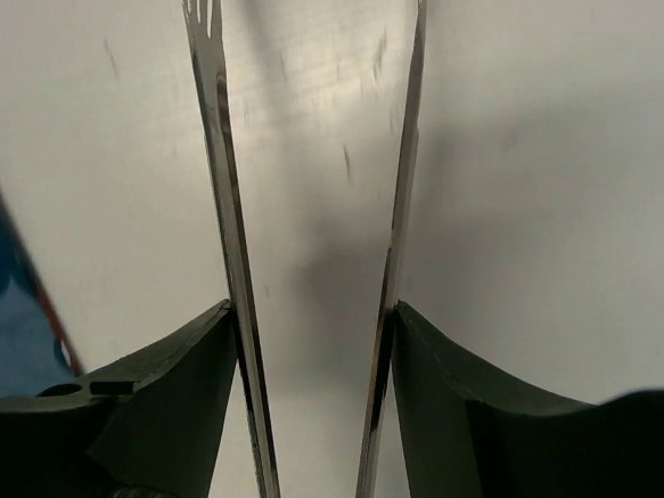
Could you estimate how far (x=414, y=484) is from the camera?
107mm

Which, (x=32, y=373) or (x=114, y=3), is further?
(x=32, y=373)

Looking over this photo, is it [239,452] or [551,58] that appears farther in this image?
[239,452]

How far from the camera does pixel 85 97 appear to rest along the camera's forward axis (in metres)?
0.18

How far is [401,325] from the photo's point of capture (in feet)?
0.41

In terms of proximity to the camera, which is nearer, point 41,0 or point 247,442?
point 41,0

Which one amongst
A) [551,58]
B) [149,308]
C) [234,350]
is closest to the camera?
[234,350]

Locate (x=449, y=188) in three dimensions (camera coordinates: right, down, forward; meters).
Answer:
(0.047, -0.024, 0.179)

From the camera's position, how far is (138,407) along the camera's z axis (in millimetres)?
73

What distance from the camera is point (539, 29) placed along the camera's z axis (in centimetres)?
16.2

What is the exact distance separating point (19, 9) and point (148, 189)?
83 millimetres

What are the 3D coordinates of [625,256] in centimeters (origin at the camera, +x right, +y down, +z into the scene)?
(12.0, 0.3, 18.0)

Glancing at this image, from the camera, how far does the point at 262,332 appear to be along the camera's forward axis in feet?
0.67

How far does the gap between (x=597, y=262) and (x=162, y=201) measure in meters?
0.18

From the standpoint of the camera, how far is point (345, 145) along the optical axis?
0.18 m

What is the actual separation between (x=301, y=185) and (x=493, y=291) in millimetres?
93

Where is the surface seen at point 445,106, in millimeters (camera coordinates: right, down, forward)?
(43, -54, 171)

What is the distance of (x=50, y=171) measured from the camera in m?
0.19

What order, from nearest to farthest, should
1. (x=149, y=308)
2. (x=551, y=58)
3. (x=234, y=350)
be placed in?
1. (x=234, y=350)
2. (x=551, y=58)
3. (x=149, y=308)

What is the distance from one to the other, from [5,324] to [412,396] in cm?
20.4

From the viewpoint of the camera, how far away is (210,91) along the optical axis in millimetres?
178

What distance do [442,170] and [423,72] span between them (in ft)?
0.12
